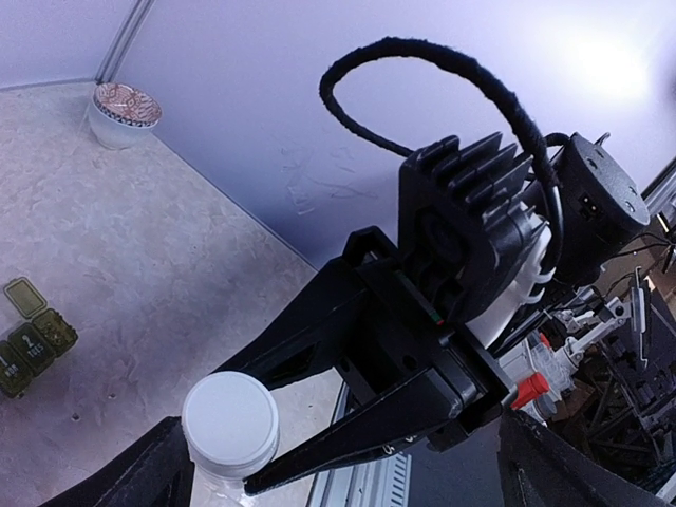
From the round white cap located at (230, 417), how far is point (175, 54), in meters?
Straight line: 0.748 m.
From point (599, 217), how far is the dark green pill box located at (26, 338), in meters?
Straight line: 0.384 m.
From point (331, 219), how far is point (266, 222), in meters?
Straight line: 0.131 m.
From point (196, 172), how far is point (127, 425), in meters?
Straight line: 0.465 m.
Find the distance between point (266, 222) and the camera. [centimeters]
I'd estimate 72.9 cm.
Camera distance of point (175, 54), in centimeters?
It's 62.1 cm away.
